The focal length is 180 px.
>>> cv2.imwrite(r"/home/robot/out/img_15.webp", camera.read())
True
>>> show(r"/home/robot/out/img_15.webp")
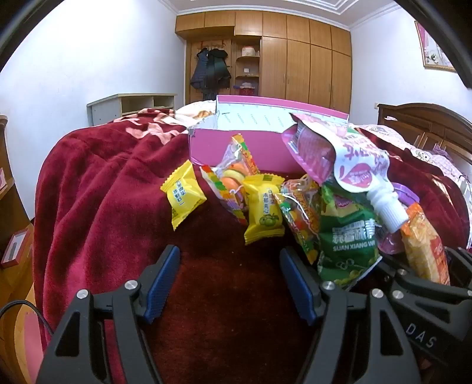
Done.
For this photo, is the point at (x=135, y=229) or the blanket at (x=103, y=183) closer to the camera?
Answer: The point at (x=135, y=229).
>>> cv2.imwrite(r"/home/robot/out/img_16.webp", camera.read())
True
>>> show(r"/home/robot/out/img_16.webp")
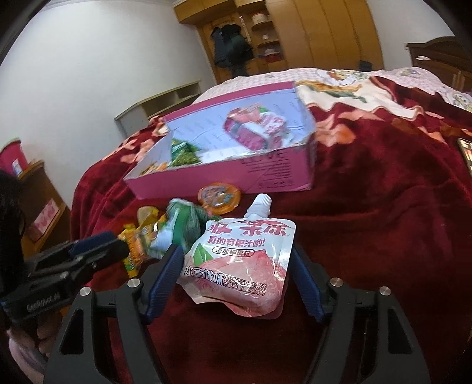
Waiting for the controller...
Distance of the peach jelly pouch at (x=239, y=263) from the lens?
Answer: Roughly 10.0 centimeters.
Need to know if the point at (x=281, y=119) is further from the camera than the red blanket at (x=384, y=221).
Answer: Yes.
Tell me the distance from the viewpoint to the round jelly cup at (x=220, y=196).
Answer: Roughly 18.5 centimeters.
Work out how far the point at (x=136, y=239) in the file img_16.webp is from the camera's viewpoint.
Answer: Roughly 15.8 centimeters.
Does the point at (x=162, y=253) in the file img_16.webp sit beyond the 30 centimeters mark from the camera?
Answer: No.
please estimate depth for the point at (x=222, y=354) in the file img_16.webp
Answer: Roughly 8.2 centimeters.
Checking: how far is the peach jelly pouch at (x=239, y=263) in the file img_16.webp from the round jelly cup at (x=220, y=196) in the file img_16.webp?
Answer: Roughly 9.5 centimeters.
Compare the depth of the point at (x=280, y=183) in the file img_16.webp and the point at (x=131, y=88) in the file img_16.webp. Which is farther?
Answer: The point at (x=131, y=88) in the file img_16.webp.
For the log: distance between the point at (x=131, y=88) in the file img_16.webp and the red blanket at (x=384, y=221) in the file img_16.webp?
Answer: Roughly 215.7 centimeters.
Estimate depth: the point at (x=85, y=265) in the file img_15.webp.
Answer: Roughly 9.7 centimeters.
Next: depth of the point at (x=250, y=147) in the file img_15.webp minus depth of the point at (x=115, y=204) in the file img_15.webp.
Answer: Roughly 5.3 centimeters.
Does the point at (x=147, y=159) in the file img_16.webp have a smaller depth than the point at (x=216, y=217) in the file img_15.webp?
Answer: No.
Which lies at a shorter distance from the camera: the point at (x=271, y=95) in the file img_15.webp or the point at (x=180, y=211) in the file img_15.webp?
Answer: The point at (x=180, y=211) in the file img_15.webp.
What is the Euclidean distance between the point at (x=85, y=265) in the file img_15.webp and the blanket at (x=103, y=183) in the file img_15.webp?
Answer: Roughly 11.7 centimeters.
